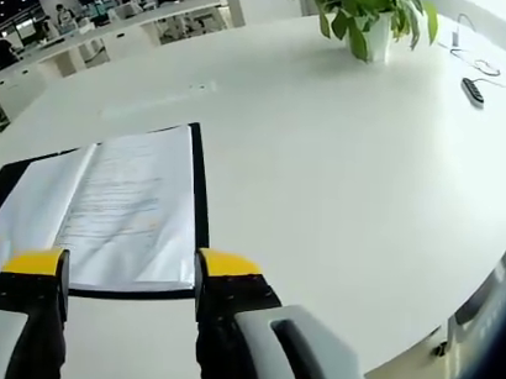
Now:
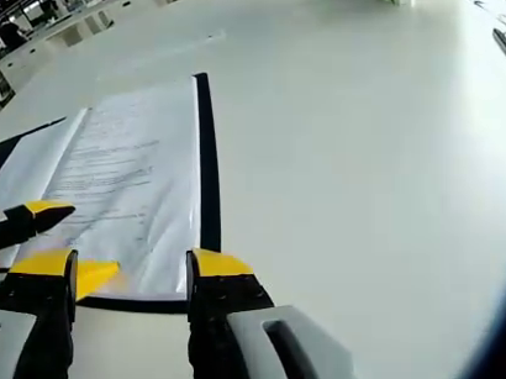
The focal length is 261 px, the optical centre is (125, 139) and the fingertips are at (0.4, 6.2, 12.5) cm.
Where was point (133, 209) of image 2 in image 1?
[144, 227]
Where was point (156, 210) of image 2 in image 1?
[161, 227]
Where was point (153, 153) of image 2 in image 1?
[158, 187]
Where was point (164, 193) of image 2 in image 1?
[168, 216]
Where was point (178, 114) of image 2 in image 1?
[177, 157]
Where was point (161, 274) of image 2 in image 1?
[168, 269]
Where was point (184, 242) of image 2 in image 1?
[183, 248]
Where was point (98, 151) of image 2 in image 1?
[110, 182]
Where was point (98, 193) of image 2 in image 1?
[113, 215]
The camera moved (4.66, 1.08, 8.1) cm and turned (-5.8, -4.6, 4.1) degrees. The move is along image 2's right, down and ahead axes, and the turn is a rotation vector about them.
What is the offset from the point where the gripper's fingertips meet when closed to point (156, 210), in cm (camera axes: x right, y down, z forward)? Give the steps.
In image 1: (161, 227)
Lens distortion: too large to triangulate
Depth by eye: about 20.6 cm
Right of the camera = (x - centre x) * depth / focal length = (156 - 125) * 20.6 / 261 = 2.4 cm
Down from the camera = (y - centre y) * depth / focal length = (210 - 139) * 20.6 / 261 = 5.6 cm
From the fingertips = (right, down, depth) - fingertips = (2.4, 5.6, 20.6) - (0.4, 6.2, 12.5) = (2.0, -0.6, 8.1) cm
Is that point where the fingertips would close? no
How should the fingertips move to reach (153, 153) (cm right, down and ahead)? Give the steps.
In image 1: (158, 187)
Lens distortion: small
Corrected for the turn = (158, 187) rotated by (5.8, 4.6, -4.1) degrees = (181, 157)
Shift in x = 181 - 153 = 28 px
Pixels from centre = 181 - 125 = 56 px
Depth = (focal length * move right - pixels from centre * move ahead) / shift = (261 * 4.66 - 56 * 8.1) / 28 = (1216.26 - 453.6) / 28 = 762.66 / 28 = 27.2 cm
Right of the camera = (x - centre x) * depth / focal length = (153 - 125) * 27.2 / 261 = 2.9 cm
Down from the camera = (y - centre y) * depth / focal length = (153 - 139) * 27.2 / 261 = 1.5 cm
From the fingertips = (right, down, depth) - fingertips = (2.9, 1.5, 27.2) - (0.4, 6.2, 12.5) = (2.5, -4.7, 14.7) cm
Is that point where the fingertips would close? no
